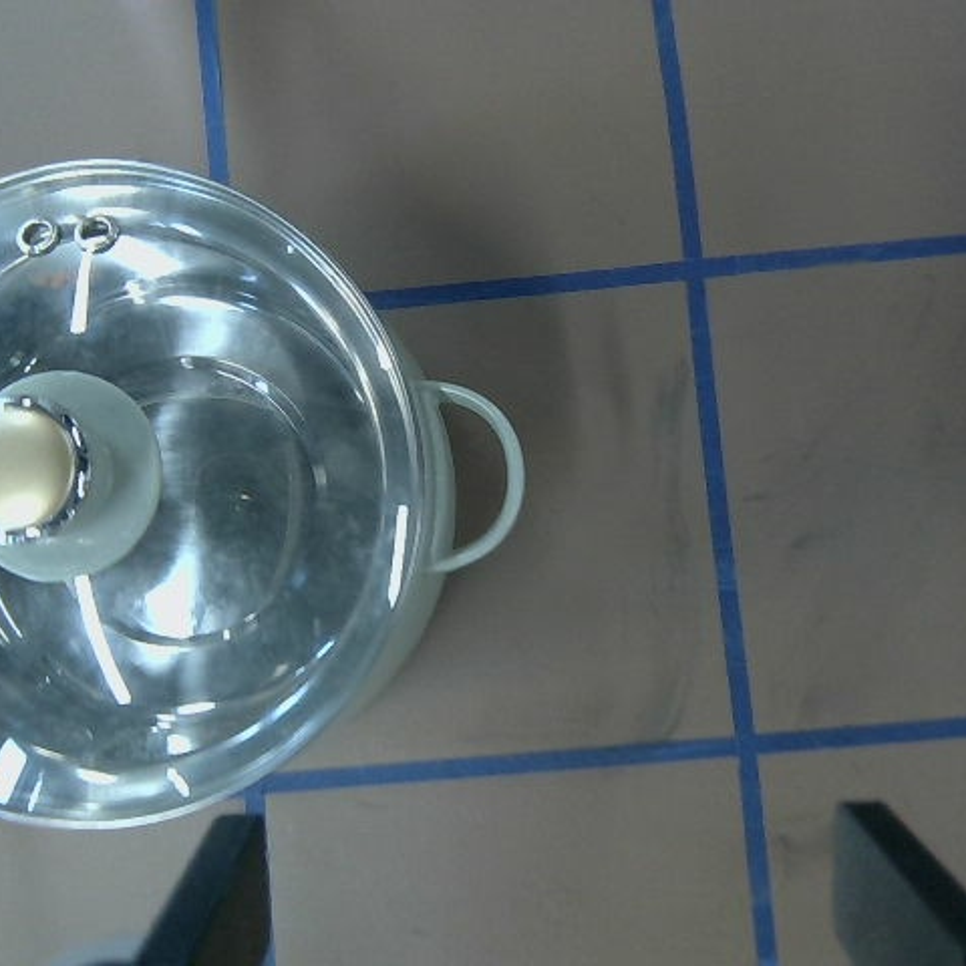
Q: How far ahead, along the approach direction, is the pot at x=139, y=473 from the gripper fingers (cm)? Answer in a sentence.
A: The pot at x=139, y=473 lies ahead of the gripper tips, along the gripper axis, by 15.5 cm.
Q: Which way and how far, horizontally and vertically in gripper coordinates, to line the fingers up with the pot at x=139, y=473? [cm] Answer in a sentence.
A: To line the gripper up with the pot at x=139, y=473 in its own frame, it should move 12.3 cm to the left and 4.8 cm up.
